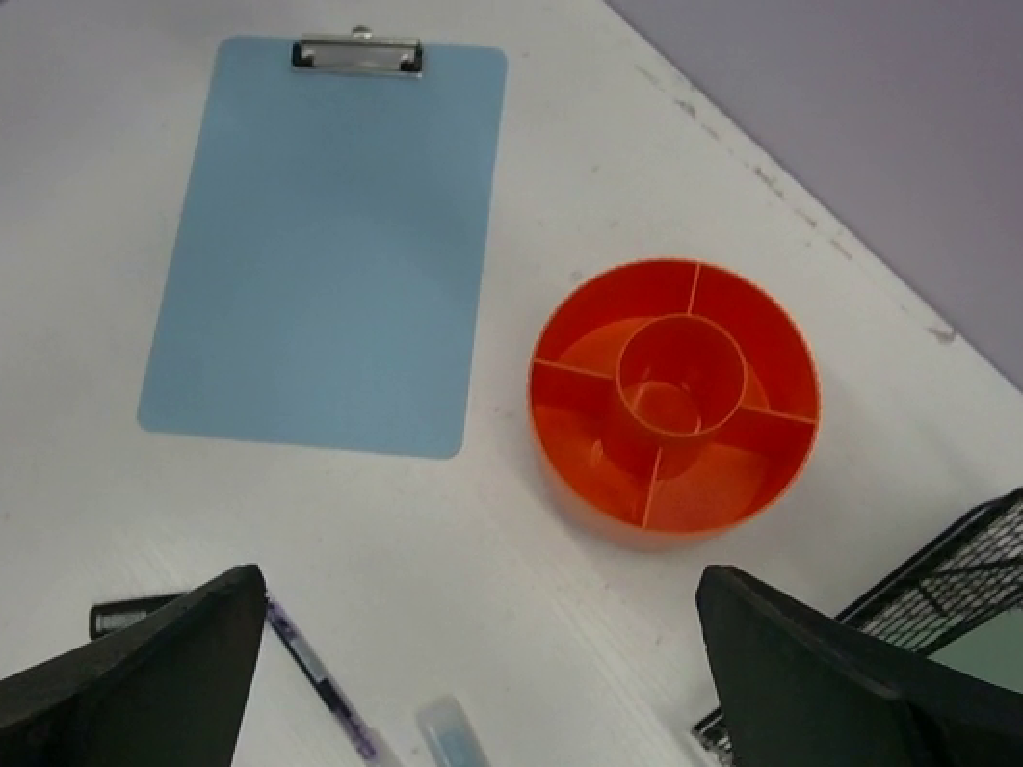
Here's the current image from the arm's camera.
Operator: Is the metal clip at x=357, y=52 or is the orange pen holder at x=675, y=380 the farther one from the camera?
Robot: I think the metal clip.
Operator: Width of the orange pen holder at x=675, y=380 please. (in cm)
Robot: Looks like 15.6 cm.
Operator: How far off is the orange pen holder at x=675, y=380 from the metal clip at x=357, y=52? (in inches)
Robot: approx 13.5 in
